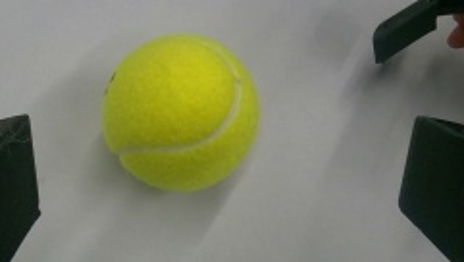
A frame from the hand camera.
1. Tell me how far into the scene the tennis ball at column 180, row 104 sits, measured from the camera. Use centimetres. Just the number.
15
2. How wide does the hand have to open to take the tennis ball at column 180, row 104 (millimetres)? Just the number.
61
